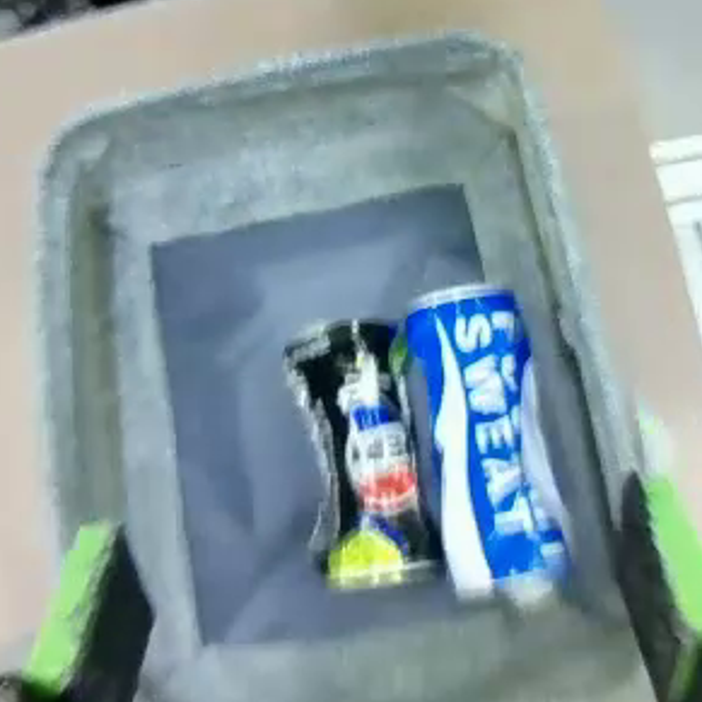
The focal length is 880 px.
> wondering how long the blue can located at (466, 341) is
0.129 m
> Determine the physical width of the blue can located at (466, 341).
0.045 m
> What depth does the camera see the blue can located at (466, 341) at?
0.357 m
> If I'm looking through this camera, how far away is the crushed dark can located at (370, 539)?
0.335 m
